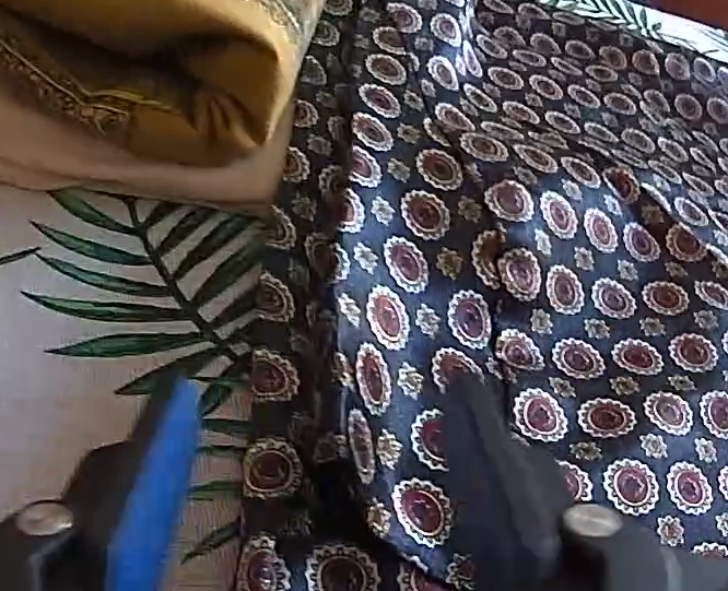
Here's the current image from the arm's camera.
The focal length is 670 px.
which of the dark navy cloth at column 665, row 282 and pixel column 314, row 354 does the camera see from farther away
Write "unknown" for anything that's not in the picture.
The dark navy cloth at column 665, row 282.
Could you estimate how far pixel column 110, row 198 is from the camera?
~7.2 in.
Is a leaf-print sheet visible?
Yep.
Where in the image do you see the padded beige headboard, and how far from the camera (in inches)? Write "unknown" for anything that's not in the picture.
unknown
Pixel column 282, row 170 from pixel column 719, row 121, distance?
~9.8 in.
